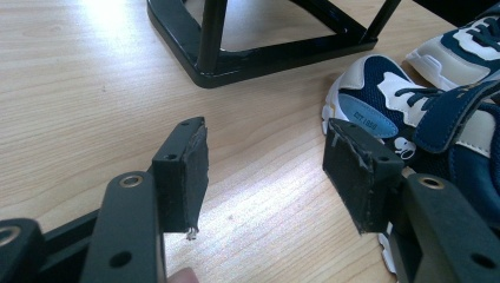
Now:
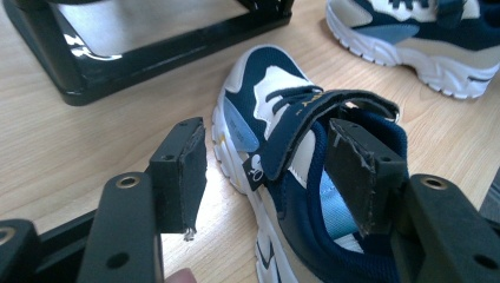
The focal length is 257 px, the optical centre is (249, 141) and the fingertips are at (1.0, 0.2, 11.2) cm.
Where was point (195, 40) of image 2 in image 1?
[300, 49]
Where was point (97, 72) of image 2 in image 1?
[228, 62]
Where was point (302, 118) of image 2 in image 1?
[470, 98]
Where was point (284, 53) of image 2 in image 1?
[395, 64]
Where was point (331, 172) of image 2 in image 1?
out of view
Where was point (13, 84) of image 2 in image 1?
[156, 64]
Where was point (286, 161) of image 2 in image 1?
[455, 135]
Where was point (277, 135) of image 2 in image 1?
[435, 115]
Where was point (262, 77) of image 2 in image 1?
[382, 79]
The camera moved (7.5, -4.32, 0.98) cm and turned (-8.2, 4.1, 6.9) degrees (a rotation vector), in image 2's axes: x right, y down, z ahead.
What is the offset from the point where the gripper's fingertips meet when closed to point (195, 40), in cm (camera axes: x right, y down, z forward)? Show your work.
Match in image 1: (300, 49)
Lens distortion: small
With the camera's turn undone = (300, 49) rotated by (8.2, -4.1, -6.9) degrees = (270, 1)
Shift in x = 270 − 195 = 75 px
Pixels from centre = 270 − 249 = 21 px
Depth = (focal length × move right − pixels from centre × move ahead) / shift = (257 × 7.5 − 21 × 0.98) / 75 = (1927.5 − 20.58) / 75 = 1906.92 / 75 = 25.4 cm
Right of the camera ≈ -5.5 cm
Down from the camera ≈ -10.1 cm
Offset = (right, down, depth) − fingertips = (-5.5, -10.1, 25.4) − (1.0, 0.2, 11.2) = (-6.5, -10.3, 14.2) cm
Between the fingers? no
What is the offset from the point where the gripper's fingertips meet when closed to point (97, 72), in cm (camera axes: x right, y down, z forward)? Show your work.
Match in image 1: (228, 62)
Lens distortion: small
With the camera's turn undone = (228, 62) rotated by (8.2, -4.1, -6.9) degrees = (195, 23)
Shift in x = 195 − 97 = 98 px
Pixels from centre = 195 − 249 = -54 px
Depth = (focal length × move right − pixels from centre × move ahead) / shift = (257 × 7.5 − (-54) × 0.98) / 98 = (1927.5 − (-52.92)) / 98 = 1980.42 / 98 = 20.2 cm
Right of the camera ≈ -12.1 cm
Down from the camera ≈ -5.5 cm
Offset = (right, down, depth) − fingertips = (-12.1, -5.5, 20.2) − (1.0, 0.2, 11.2) = (-13.1, -5.7, 9.0) cm
Between the fingers? no
